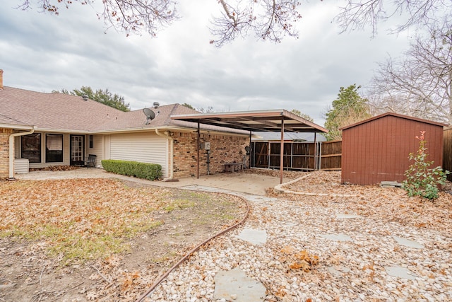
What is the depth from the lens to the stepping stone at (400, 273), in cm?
241.0
